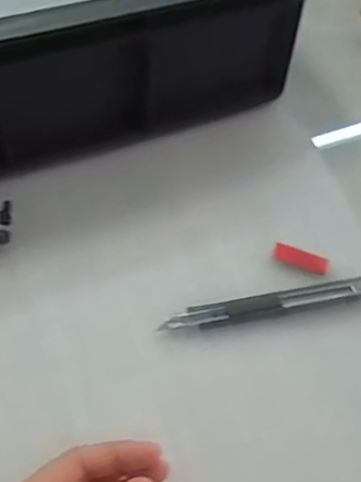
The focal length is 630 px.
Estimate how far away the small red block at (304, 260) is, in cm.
42.2
